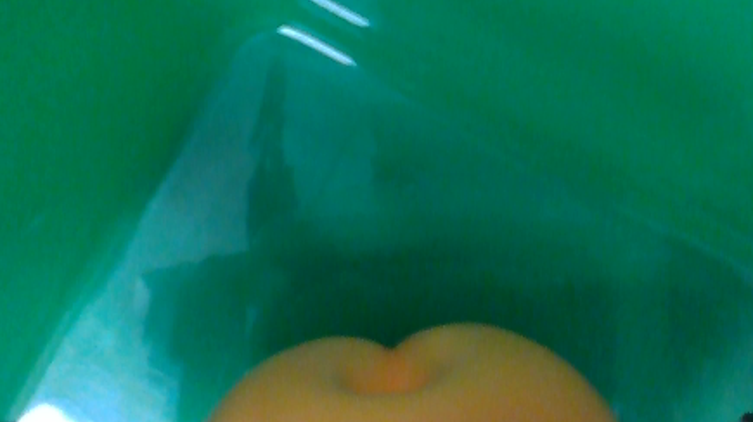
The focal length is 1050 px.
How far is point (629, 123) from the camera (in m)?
0.169
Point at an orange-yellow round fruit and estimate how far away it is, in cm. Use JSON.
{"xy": [407, 396], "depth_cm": 13.0}
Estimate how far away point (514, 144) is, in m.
0.169
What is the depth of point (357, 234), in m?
0.170
